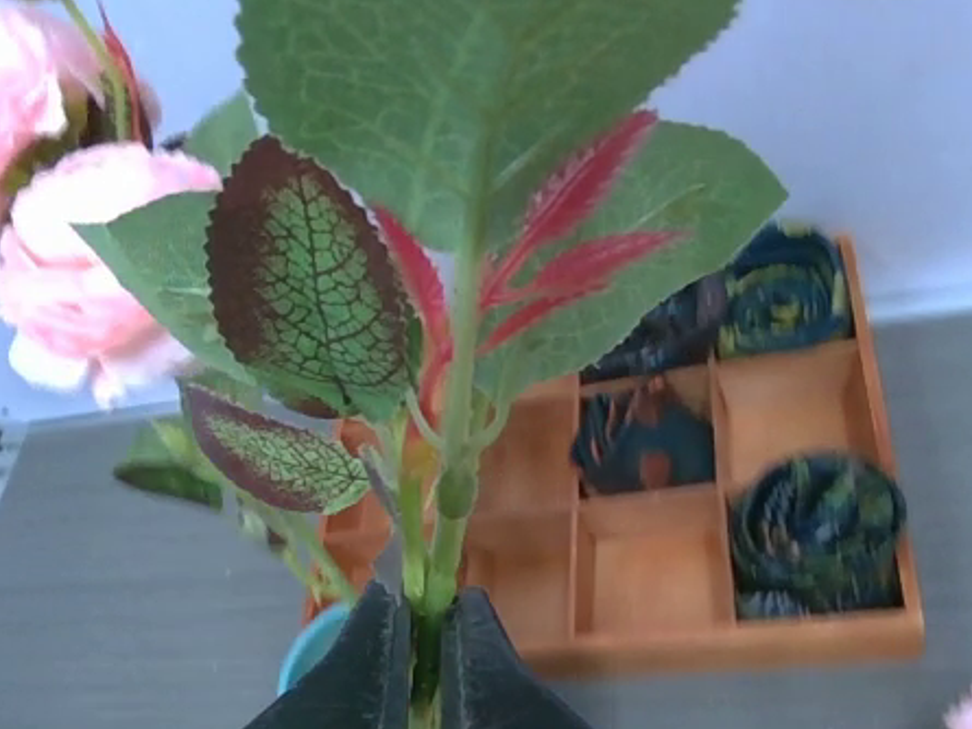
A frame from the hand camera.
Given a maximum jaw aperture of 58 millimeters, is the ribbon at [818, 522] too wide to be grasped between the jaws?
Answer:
yes
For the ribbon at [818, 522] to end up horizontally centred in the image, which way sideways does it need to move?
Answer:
left
